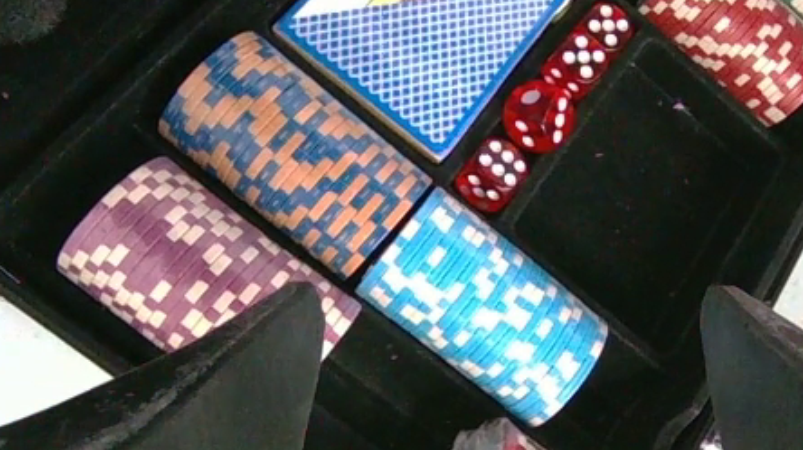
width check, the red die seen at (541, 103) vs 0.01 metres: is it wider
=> Yes.
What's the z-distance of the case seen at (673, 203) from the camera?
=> 0.294 metres.
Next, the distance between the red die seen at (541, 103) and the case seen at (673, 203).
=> 0.070 metres.
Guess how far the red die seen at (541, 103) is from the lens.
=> 0.259 metres.
